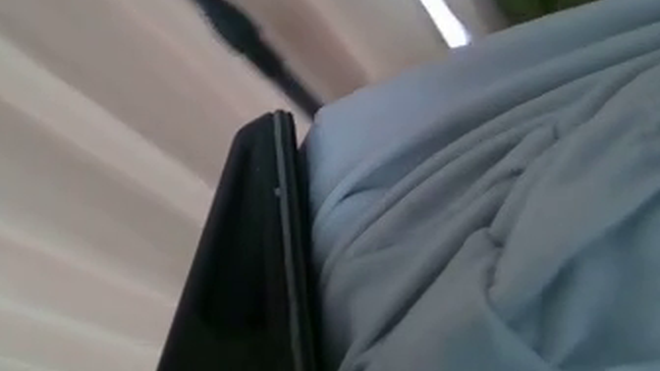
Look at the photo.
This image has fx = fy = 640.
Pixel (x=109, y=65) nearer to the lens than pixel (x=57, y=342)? Yep.
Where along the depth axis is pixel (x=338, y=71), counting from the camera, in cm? 90
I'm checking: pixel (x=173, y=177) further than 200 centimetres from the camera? Nope.
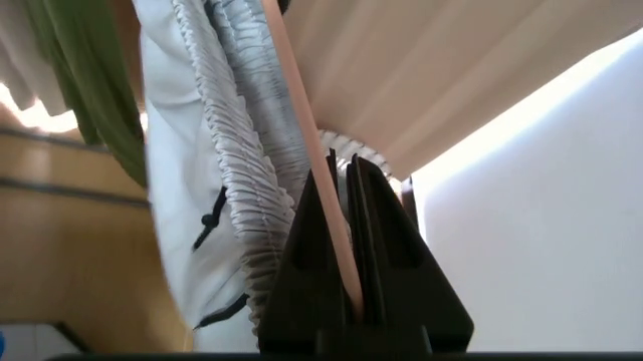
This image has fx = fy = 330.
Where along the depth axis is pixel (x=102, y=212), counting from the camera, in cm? 95
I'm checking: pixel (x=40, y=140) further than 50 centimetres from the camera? Yep.
